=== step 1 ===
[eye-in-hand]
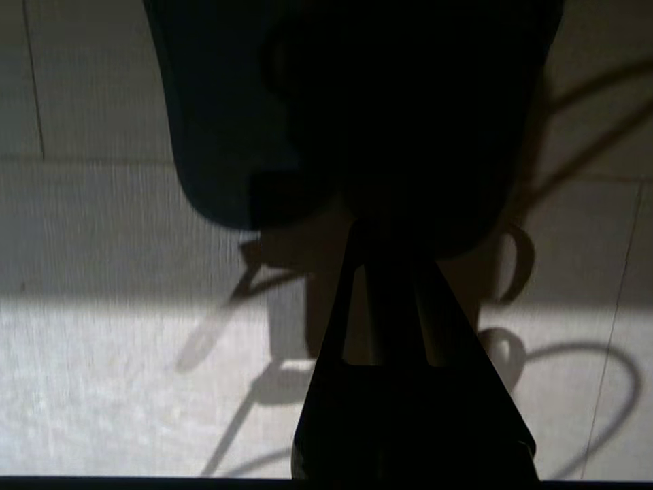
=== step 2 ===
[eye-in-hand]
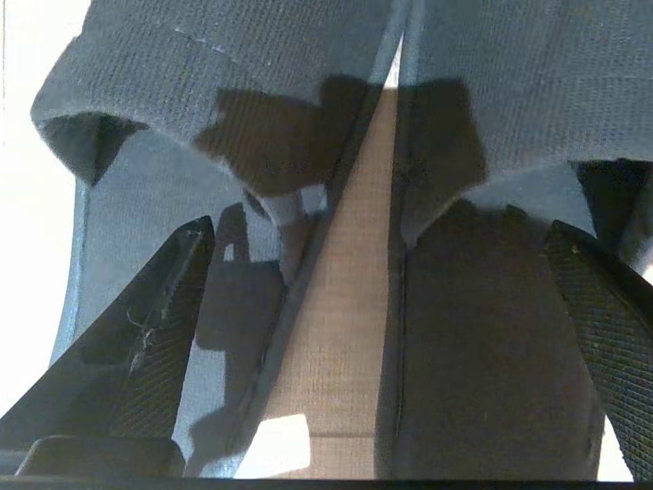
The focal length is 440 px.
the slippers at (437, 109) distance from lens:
5.7in.
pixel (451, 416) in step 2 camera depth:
5.8in.
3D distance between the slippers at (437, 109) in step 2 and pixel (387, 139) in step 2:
0.8in.
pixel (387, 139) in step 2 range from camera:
6.2in.
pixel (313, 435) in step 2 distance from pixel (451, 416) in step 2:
2.0in.
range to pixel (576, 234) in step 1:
8.8in.
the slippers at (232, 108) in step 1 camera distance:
7.9in.
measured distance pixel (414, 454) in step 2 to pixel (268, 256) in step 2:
3.4in.
